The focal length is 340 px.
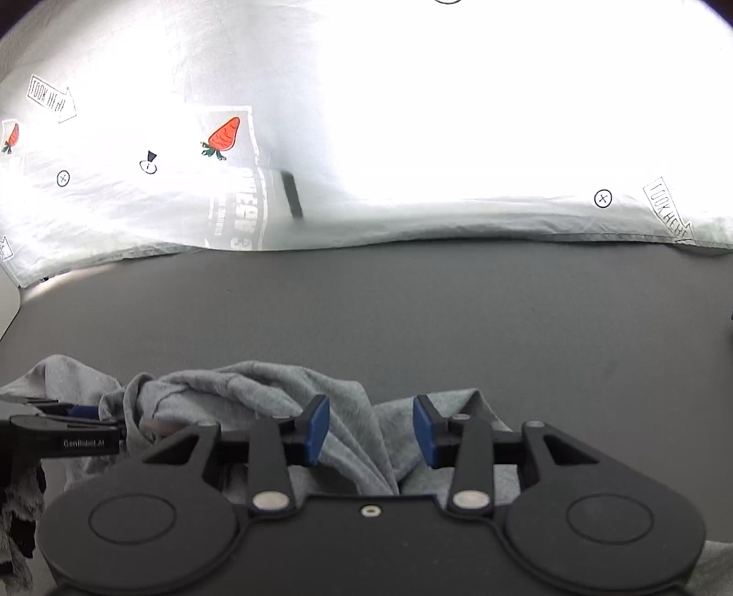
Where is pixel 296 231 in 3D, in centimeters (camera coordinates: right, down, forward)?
(-9.6, -10.8, 40.9)

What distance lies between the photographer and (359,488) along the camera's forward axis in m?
0.143

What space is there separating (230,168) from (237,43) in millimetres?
154

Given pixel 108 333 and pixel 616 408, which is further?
pixel 108 333

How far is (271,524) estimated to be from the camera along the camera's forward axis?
0.049m

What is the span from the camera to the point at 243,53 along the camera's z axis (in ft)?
0.771

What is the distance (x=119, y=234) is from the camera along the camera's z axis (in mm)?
443

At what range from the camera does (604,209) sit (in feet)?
1.181

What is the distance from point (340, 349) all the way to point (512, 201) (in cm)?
26.9

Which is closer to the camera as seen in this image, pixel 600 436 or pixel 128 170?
pixel 600 436

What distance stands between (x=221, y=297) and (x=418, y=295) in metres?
0.225

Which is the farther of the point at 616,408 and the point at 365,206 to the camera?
the point at 365,206

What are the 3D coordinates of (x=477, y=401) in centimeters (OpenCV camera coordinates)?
(7.7, 6.2, 24.1)

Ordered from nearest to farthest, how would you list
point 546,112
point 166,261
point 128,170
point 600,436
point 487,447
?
point 487,447 < point 600,436 < point 546,112 < point 128,170 < point 166,261

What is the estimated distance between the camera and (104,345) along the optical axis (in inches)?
13.68

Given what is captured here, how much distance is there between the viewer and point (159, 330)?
1.151ft

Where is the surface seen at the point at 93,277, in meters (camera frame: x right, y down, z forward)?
(-0.508, -0.073, 0.462)

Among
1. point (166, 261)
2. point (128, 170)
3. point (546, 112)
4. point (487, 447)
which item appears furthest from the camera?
point (166, 261)

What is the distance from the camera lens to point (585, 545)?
3.8cm

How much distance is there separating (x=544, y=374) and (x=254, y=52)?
0.396 metres

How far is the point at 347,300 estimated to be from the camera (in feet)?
1.137

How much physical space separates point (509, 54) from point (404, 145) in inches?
5.71

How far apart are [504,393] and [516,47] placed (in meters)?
0.301
